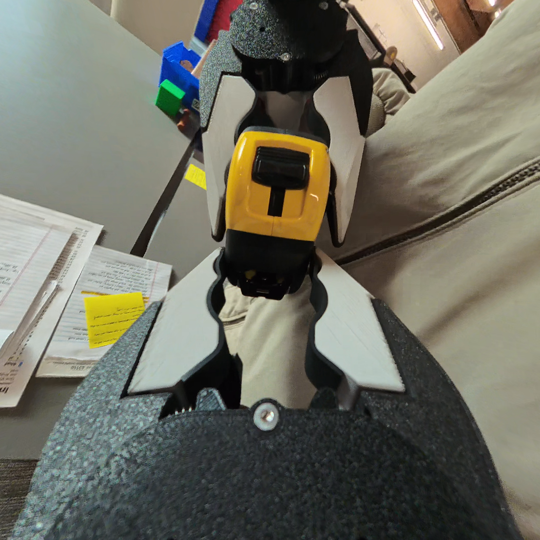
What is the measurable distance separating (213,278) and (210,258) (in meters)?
0.019

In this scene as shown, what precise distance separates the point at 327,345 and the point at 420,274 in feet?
0.469

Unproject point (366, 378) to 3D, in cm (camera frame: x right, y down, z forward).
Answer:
(2.7, 3.0, 6.4)

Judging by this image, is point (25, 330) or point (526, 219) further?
point (25, 330)

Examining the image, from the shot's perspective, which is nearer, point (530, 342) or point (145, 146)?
point (530, 342)

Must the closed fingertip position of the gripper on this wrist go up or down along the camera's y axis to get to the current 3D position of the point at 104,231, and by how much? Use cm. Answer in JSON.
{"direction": "up", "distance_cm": 5.4}

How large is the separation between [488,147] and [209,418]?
0.237 m

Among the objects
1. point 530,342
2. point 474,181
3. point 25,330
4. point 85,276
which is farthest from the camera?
point 85,276

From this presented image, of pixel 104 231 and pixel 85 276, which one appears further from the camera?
pixel 104 231

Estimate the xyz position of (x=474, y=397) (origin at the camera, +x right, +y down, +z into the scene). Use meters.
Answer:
(0.117, 0.073, 0.129)

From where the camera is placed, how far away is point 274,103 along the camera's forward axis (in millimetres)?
160

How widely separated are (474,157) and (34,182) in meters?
0.586

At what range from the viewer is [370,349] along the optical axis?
0.072 meters

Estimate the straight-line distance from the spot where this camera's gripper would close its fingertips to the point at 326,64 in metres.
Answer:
0.118

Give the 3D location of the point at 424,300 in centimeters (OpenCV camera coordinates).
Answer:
(11.2, 2.2, 16.5)

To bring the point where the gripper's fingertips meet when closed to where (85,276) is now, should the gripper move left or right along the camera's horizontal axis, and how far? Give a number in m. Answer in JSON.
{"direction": "left", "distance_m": 0.286}

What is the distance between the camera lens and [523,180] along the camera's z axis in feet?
0.474

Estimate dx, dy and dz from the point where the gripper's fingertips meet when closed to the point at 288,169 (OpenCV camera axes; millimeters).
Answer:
(8, -29, -54)

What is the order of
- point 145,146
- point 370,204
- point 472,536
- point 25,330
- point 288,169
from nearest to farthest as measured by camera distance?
point 472,536 < point 288,169 < point 370,204 < point 25,330 < point 145,146

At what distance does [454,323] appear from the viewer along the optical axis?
14.8 centimetres

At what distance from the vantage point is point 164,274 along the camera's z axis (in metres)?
0.431

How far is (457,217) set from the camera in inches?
6.66

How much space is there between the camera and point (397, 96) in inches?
10.46

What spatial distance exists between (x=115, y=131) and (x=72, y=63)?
0.761ft

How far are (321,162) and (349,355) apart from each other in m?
0.082

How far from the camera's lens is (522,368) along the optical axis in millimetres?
119

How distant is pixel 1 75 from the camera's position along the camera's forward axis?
0.441 meters
